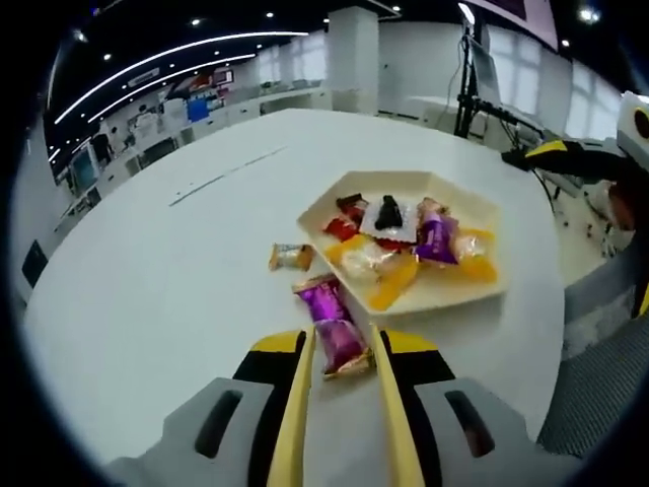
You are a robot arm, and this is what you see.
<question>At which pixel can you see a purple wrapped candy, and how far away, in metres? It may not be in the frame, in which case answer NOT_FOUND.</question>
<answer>333,326, 0.13 m</answer>
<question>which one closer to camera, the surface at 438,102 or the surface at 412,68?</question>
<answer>the surface at 438,102</answer>
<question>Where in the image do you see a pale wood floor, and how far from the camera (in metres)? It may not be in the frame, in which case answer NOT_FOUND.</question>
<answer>NOT_FOUND</answer>
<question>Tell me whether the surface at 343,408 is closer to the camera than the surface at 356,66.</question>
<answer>yes</answer>
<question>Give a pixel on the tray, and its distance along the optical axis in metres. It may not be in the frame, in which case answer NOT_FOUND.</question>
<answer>445,293, 0.16 m</answer>
